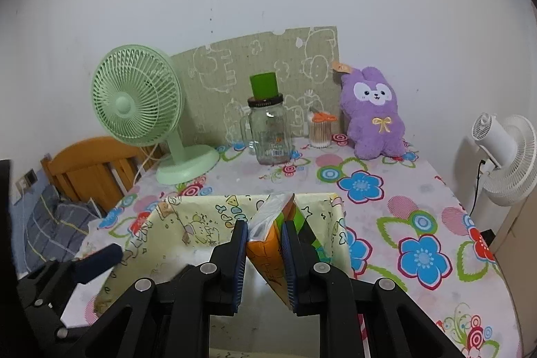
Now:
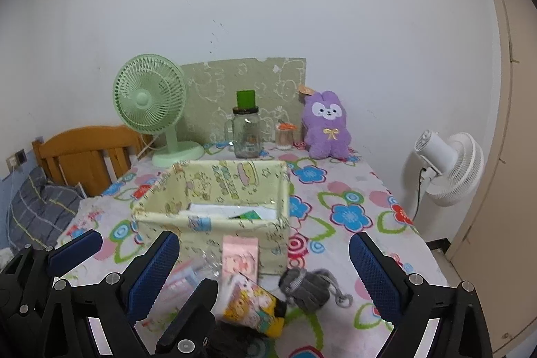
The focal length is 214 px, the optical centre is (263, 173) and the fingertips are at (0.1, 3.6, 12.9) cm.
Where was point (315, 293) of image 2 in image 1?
out of view
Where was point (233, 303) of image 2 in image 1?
out of view
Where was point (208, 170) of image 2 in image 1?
[211, 212]
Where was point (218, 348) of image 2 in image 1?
out of view
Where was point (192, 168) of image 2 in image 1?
[188, 209]
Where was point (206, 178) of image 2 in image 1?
[210, 222]
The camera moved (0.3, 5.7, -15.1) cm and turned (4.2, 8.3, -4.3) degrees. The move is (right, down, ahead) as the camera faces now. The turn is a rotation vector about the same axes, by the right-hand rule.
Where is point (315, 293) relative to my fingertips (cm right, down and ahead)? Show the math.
In image 1: out of view, so can't triangulate
Depth: about 20.6 cm
Right of the camera: about 5.8 cm
Down from the camera: about 13.3 cm
From the fingertips = (right, down, depth) - fingertips = (5.8, 13.3, 20.6) - (0.1, 3.6, 12.9) = (5.7, 9.7, 7.7) cm
Would the fingertips close on that exact spot? no
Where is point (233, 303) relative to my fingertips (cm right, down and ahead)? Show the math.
In image 1: out of view, so can't triangulate
Depth: about 16.9 cm
Right of the camera: about -2.8 cm
Down from the camera: about 12.0 cm
From the fingertips = (right, down, depth) - fingertips = (-2.8, 12.0, 16.9) - (0.1, 3.6, 12.9) = (-2.9, 8.4, 4.0) cm
Would the fingertips close on that exact spot? no
